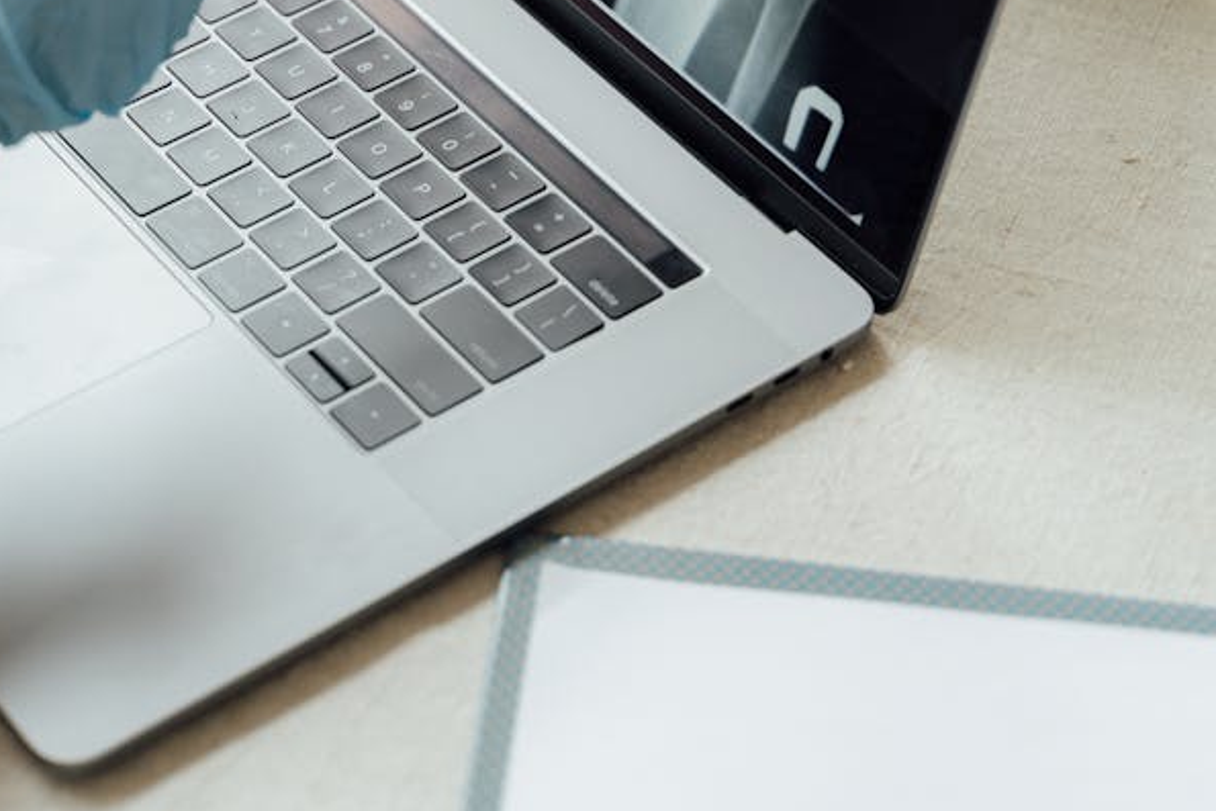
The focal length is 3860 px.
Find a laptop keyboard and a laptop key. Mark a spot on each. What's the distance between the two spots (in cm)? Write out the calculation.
Laptop keyboard: at (366, 191), depth ≈ 91.1 cm
Laptop key: at (409, 356), depth ≈ 86.9 cm
Offset in the image plane ≈ 3.6 cm
Depth offset = 91.1 - 86.9 = 4.2 cm
Distance = √(offset in the image plane² + depth offset²) = √(3.6² + 4.2²) = 5.5 cm
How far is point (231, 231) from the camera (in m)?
0.90
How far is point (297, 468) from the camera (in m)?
0.85
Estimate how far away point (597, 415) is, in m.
0.86
